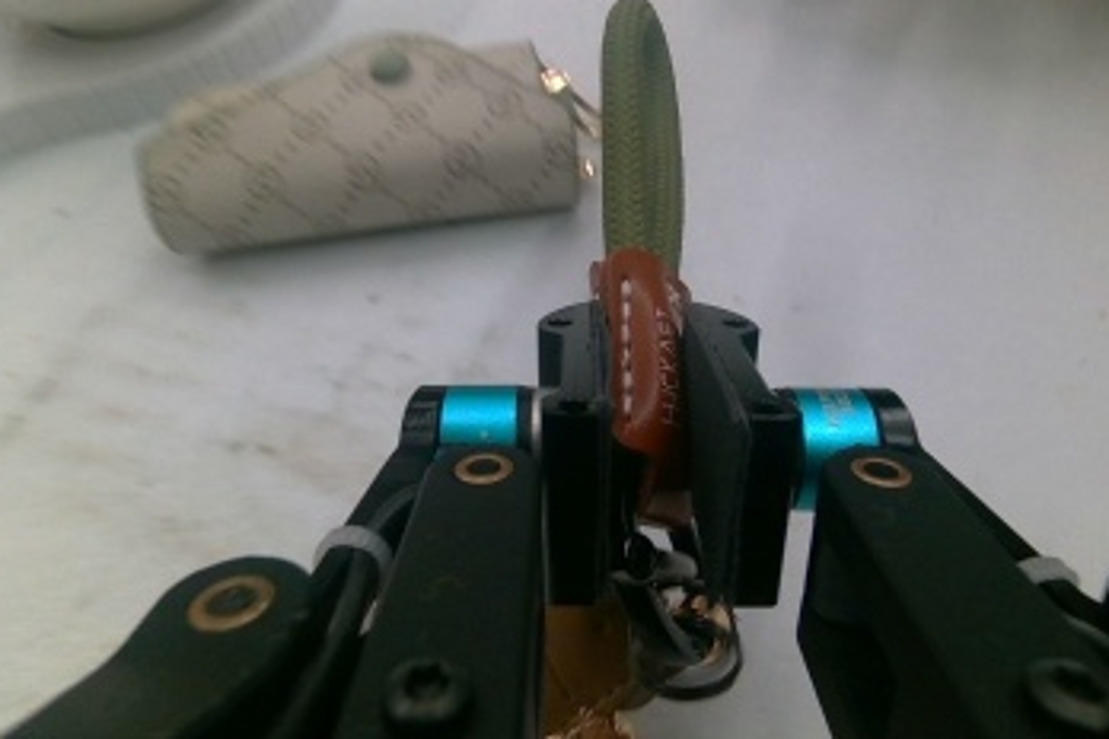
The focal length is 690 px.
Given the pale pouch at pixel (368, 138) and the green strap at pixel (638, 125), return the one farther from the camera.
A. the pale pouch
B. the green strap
A
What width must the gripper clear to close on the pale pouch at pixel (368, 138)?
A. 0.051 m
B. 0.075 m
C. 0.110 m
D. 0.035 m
A
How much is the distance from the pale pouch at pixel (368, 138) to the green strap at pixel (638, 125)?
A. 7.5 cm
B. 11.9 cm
A
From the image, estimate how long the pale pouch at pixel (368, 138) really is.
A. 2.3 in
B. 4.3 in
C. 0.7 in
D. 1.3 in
B
